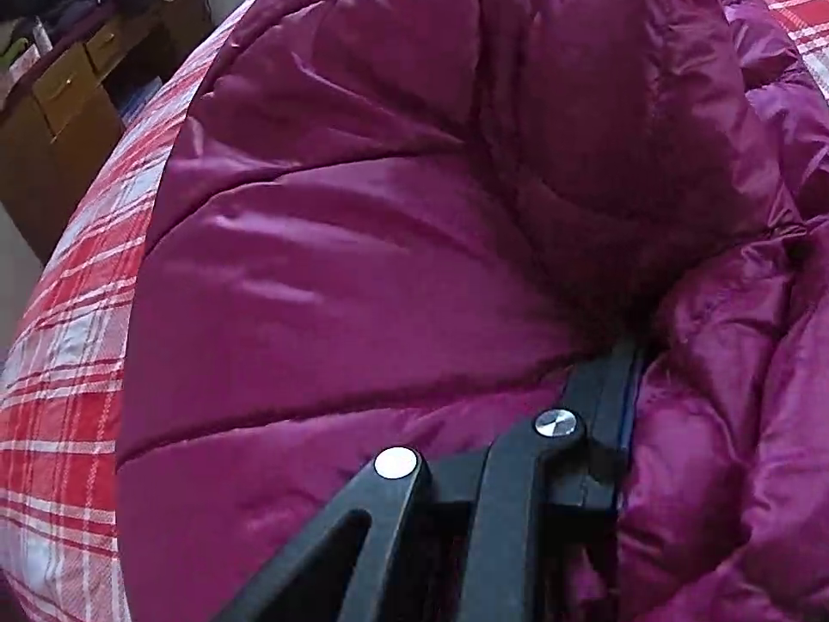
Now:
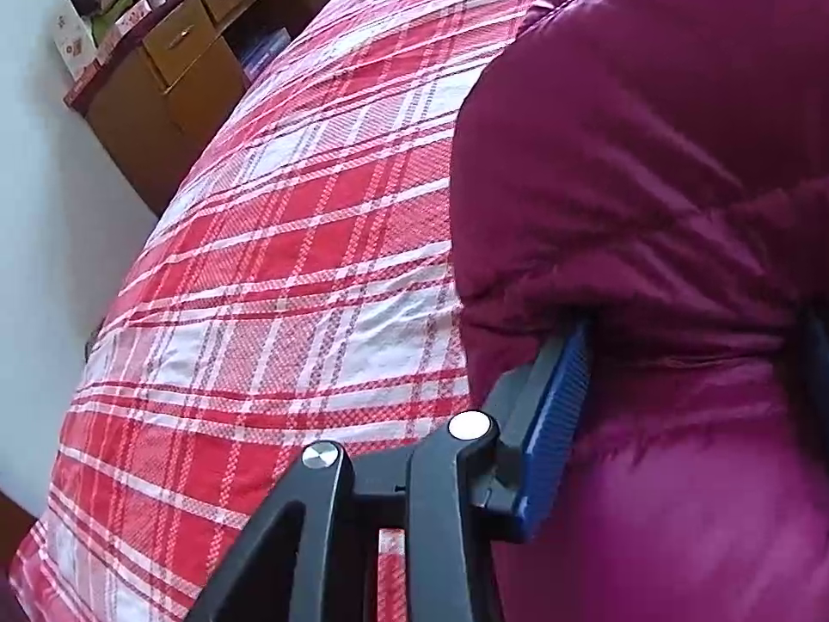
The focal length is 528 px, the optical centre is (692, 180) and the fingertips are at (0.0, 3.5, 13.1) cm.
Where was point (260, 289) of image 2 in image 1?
[129, 283]
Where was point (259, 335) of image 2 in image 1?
[126, 316]
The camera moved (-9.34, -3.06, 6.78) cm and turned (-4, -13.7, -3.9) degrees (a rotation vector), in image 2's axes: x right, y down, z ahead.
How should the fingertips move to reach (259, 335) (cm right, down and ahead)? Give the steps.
In image 1: (126, 316)
Lens distortion: significant, but it mostly cancels in the depth
Without the rotation = (126, 316) rotated by (4, 13.7, 3.9) degrees = (345, 229)
Parallax in y = 229 - 335 = -106 px
Pixels from centre = 229 - 180 = 49 px
Depth = (focal length · move down - pixels from centre · move ahead) / parallax = (528 · (-3.06) - 49 · 6.78) / (-106) = (-1615.68 - 332.22) / (-106) = -1947.9 / (-106) = 18.4 cm
Right of the camera ≈ -21.2 cm
Down from the camera ≈ 7.5 cm
Offset = (right, down, depth) - fingertips = (-21.2, 7.5, 18.4) - (0.0, 3.5, 13.1) = (-21.2, 4.0, 5.3) cm
If I closed now, would that point be between the fingertips? no
